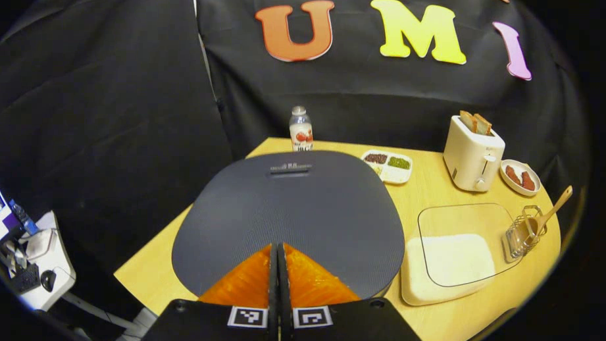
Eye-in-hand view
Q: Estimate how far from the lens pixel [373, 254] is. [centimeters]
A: Approximately 14.2 cm.
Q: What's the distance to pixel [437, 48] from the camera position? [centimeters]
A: Looks like 47.0 cm.
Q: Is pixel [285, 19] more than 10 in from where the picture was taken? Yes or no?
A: yes
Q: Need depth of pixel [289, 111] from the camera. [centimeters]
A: Approximately 71.7 cm.
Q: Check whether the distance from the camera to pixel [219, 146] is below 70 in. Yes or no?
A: yes
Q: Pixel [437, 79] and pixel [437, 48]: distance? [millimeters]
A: About 129 mm apart.
